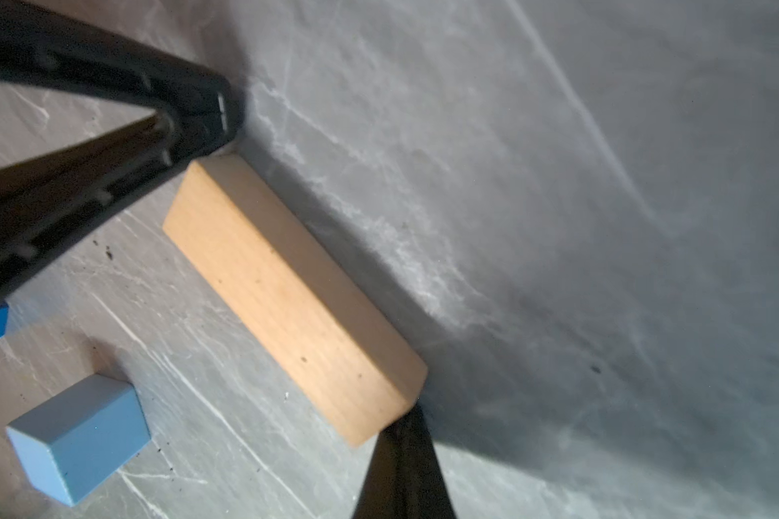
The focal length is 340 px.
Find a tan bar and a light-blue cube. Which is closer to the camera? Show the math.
Tan bar: pixel (292, 297), depth ≈ 8.1 cm
Light-blue cube: pixel (80, 438), depth ≈ 13.1 cm
Compare the depths: 8.1 < 13.1
Closer to the camera: tan bar
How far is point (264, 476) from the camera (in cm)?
13.2
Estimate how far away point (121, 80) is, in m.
0.07
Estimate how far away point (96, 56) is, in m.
0.06
